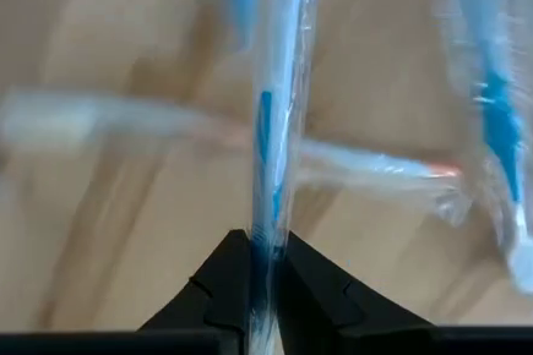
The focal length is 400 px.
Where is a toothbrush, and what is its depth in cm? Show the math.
Pixel: (484, 32)
Edges: (482, 131), (520, 124)
Span in the image = sqrt((520 - 482)^2 + (131 - 124)^2) = 39 px
Actual span ≈ 1.5 cm
Depth = focal length * actual span / span in the image = 400 * 1.5 / 39 = 15.4 cm
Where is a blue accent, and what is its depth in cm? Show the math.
Pixel: (500, 120)
Edges: (485, 138), (519, 136)
Span in the image = sqrt((519 - 485)^2 + (138 - 136)^2) = 34 px
Actual span ≈ 1.4 cm
Depth = focal length * actual span / span in the image = 400 * 1.4 / 34 = 16.5 cm
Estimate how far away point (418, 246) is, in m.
0.19
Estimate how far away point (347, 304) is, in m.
0.07
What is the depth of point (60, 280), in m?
0.18
